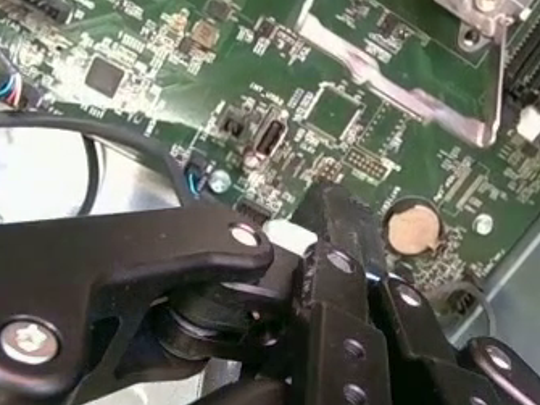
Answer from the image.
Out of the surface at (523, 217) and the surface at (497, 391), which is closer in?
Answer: surface at (497, 391)
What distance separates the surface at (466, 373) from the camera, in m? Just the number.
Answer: 0.100
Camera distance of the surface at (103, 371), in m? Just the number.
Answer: 0.095
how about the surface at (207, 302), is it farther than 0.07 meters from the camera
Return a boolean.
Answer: True
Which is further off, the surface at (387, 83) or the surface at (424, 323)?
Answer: surface at (387, 83)
